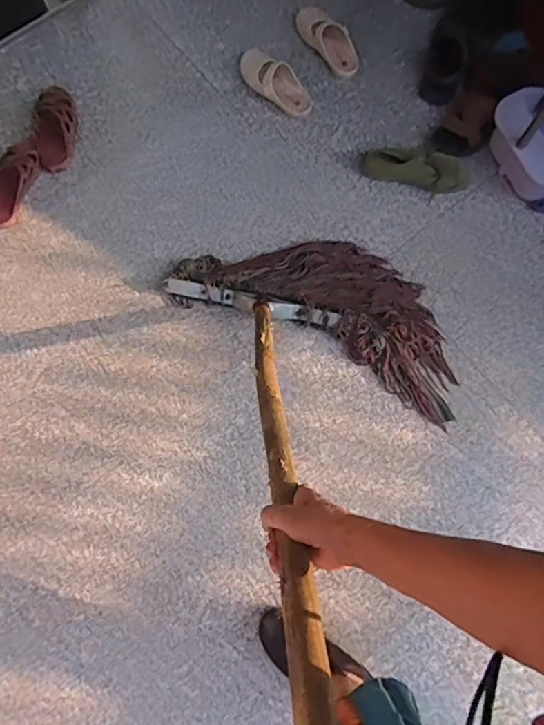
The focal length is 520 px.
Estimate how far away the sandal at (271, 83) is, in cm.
127.8
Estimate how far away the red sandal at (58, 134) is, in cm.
124.1
